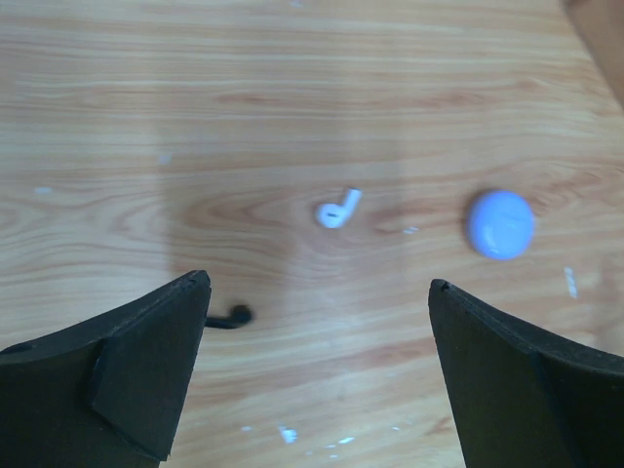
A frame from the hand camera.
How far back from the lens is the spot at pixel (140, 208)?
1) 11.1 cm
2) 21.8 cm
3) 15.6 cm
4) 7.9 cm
2
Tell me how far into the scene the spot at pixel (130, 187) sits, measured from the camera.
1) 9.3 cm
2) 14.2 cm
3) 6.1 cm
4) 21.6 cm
4
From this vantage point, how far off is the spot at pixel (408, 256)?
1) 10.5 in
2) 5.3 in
1
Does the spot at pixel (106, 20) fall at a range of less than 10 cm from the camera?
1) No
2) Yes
1
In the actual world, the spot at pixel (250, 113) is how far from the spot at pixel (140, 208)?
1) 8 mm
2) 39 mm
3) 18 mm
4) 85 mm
4
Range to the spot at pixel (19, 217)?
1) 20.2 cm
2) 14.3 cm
1
